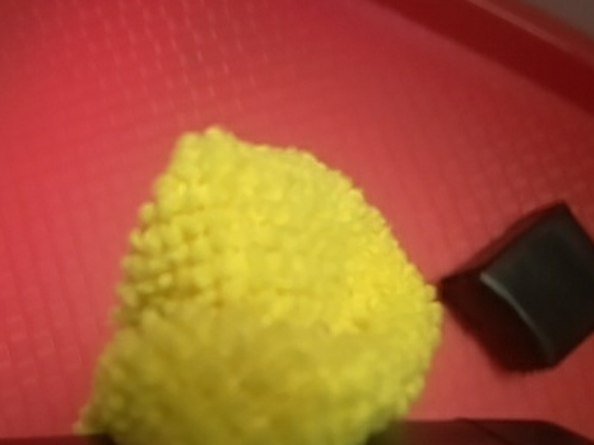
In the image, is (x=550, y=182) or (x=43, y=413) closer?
(x=43, y=413)

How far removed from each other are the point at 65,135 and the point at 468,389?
187mm

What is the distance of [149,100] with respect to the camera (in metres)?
0.202

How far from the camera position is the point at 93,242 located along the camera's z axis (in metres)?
0.182

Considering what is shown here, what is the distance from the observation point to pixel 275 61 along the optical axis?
218 millimetres

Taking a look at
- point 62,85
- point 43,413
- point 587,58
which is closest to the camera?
point 43,413

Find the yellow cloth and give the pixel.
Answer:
(265, 354)

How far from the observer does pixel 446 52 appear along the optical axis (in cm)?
23.6

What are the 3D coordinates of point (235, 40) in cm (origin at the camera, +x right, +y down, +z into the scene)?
(-2.5, -7.7, 21.7)

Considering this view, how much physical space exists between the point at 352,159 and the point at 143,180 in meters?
0.084

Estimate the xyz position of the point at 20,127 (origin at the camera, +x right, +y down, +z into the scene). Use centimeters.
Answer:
(-10.8, -3.9, 18.7)

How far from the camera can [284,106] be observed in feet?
0.699

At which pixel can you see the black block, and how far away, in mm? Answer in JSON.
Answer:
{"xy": [538, 283], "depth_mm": 190}

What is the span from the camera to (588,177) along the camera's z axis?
0.236 meters

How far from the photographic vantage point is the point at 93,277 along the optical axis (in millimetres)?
179

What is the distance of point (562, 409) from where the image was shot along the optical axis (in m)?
0.206

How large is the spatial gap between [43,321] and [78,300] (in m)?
0.015

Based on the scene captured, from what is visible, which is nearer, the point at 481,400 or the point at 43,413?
the point at 43,413

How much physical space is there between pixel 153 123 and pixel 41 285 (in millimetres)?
78
